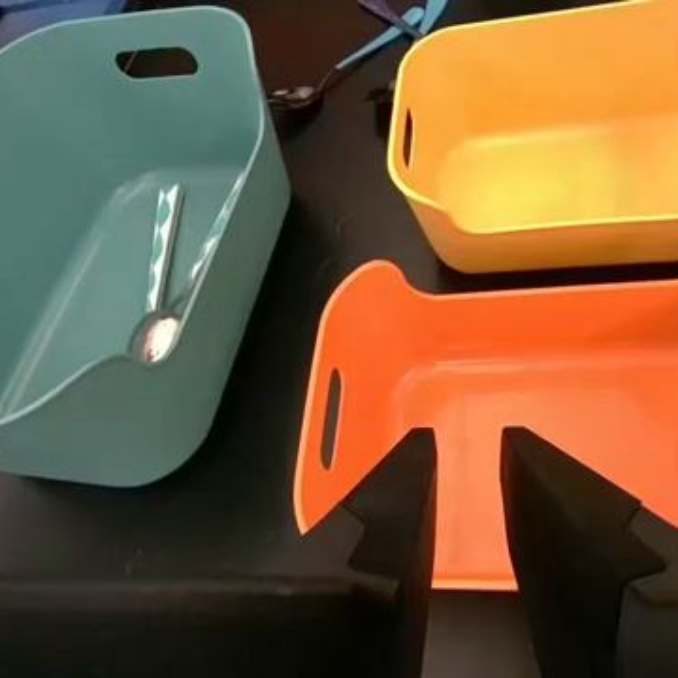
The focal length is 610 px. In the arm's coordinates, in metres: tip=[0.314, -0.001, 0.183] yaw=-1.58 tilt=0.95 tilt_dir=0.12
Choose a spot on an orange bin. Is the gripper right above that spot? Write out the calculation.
Orange bin: pixel (652, 373)
Spot straight below the gripper: (512, 627)
Offset right in the image: about 0.081 m
Offset up in the image: about 0.113 m
Image right, in the arm's axes = (cos(yaw), sin(yaw)) = (cos(-1.58), sin(-1.58)) = (-0.009, -1.000)
Image up, in the arm's axes = (-sin(yaw), cos(yaw)) = (1.000, -0.009)
Move = offset right * image right + offset up * image up = 0.081 * (-0.009, -1.000) + 0.113 * (1.000, -0.009) = (0.112, -0.082) m
Goal = tip + move = (0.314, -0.001) + (0.112, -0.082) = (0.426, -0.083) m
Distance to move = sqrt(0.112^2 + (-0.082)^2) = 0.139 m
Lined up (within 0.02 m)? 0.139 >= 0.02, so no
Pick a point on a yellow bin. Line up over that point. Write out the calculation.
Yellow bin: pixel (594, 149)
Spot straight below the gripper: (512, 627)
Offset right in the image: about 0.079 m
Offset up in the image: about 0.277 m
Image right, in the arm's axes = (cos(yaw), sin(yaw)) = (cos(-1.58), sin(-1.58)) = (-0.009, -1.000)
Image up, in the arm's axes = (-sin(yaw), cos(yaw)) = (1.000, -0.009)
Move = offset right * image right + offset up * image up = 0.079 * (-0.009, -1.000) + 0.277 * (1.000, -0.009) = (0.276, -0.081) m
Goal = tip + move = (0.314, -0.001) + (0.276, -0.081) = (0.590, -0.082) m
Distance to move = sqrt(0.276^2 + (-0.081)^2) = 0.288 m
Lined up before the move (within 0.02 m)? 0.288 >= 0.02, so no
